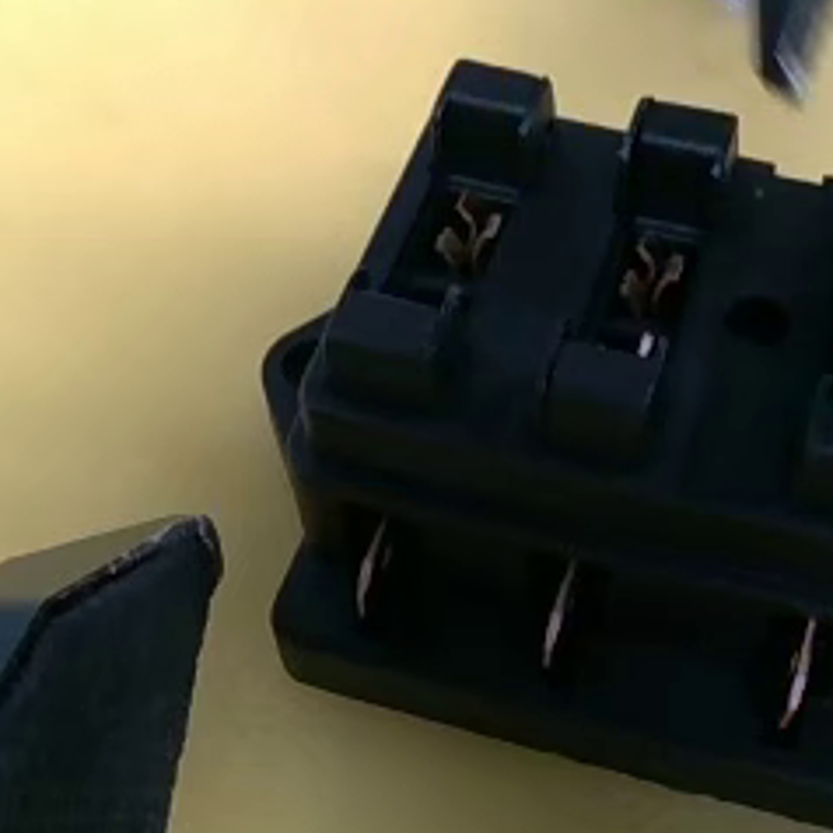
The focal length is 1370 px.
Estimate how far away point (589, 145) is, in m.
0.11
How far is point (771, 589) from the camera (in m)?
0.10
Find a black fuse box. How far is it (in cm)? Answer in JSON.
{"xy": [614, 526], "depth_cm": 9.6}
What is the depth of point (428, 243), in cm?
10.7
